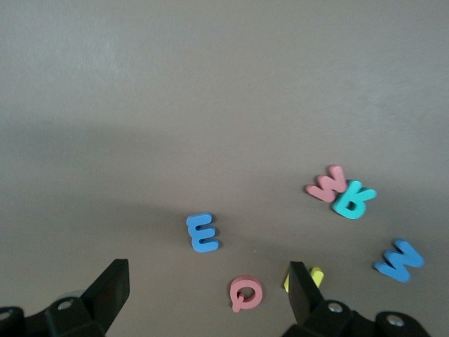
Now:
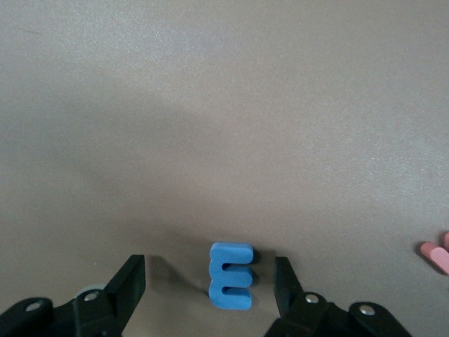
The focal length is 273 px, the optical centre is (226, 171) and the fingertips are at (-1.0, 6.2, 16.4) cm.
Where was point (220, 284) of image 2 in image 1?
[197, 238]
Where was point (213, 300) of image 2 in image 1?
[195, 248]
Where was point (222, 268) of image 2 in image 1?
[195, 229]
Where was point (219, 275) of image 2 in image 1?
[195, 233]
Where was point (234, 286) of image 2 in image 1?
[205, 238]
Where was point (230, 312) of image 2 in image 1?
[206, 253]
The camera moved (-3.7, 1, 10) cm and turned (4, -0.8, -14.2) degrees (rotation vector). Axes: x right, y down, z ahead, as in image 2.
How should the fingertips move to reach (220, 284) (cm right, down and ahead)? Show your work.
In image 1: (197, 238)
Lens distortion: small
Corrected for the turn = (197, 238) rotated by (-4, 0.8, 14.2) degrees = (182, 249)
Shift in x = 182 - 220 = -38 px
Pixels from centre = 182 - 226 = -44 px
Depth = (focal length × move right - pixels from centre × move ahead) / shift = (273 × (-3.7) - (-44) × 10) / (-38) = (-1010.1 - (-440)) / (-38) = -570.1 / (-38) = 15.0 cm
Right of the camera = (x - centre x) × depth / focal length = (220 - 226) × 15.0 / 273 = -0.3 cm
Down from the camera = (y - centre y) × depth / focal length = (284 - 171) × 15.0 / 273 = 6.2 cm
Offset = (right, down, depth) - fingertips = (-0.3, 6.2, 15.0) - (-1.0, 6.2, 16.4) = (0.7, 0.0, -1.4) cm
Between the fingers? yes
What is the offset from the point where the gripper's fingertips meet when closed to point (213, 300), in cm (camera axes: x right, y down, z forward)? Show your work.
In image 1: (195, 248)
Lens distortion: small
Corrected for the turn = (195, 248) rotated by (-4, 0.8, 14.2) degrees = (178, 259)
Shift in y = 259 - 300 = -41 px
Pixels from centre = 259 - 171 = 88 px
Depth = (focal length × move down - pixels from centre × move ahead) / shift = (273 × 1 - 88 × 10) / (-41) = (273 - 880) / (-41) = -607 / (-41) = 14.8 cm
Right of the camera = (x - centre x) × depth / focal length = (213 - 226) × 14.8 / 273 = -0.7 cm
Down from the camera = (y - centre y) × depth / focal length = (300 - 171) × 14.8 / 273 = 7.0 cm
Offset = (right, down, depth) - fingertips = (-0.7, 7.0, 14.8) - (-1.0, 6.2, 16.4) = (0.3, 0.8, -1.6) cm
Between the fingers? yes
